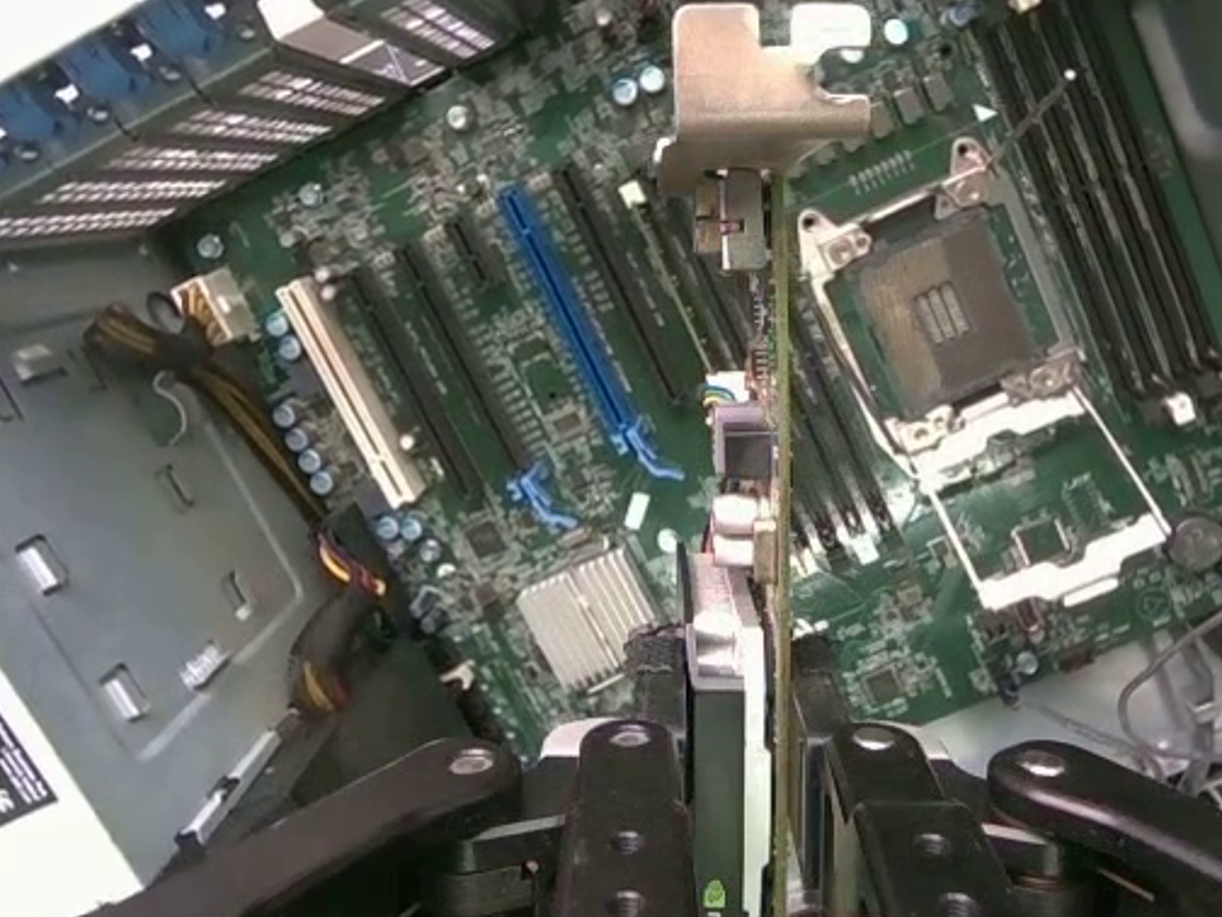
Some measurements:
In the photo, does the motherboard @ [1063, 588] lie right or left of the finned silver heatsink? Return JSON.
Answer: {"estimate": "right"}
With the gripper camera view in mind, would the finned silver heatsink be narrower than 0.063 meters? Return JSON.
Answer: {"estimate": true}
